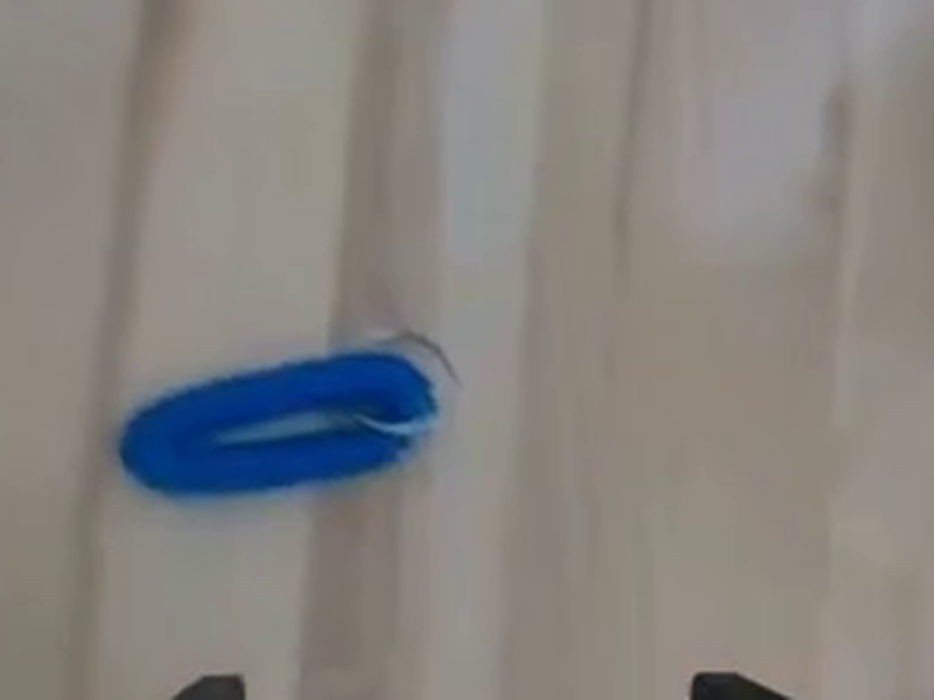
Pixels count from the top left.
| the blue spring keychain at (x=271, y=428) real width | 0.02 m |
| the blue spring keychain at (x=271, y=428) tip-to-tip length | 0.06 m |
| the blue spring keychain at (x=271, y=428) depth (from camera) | 0.22 m |
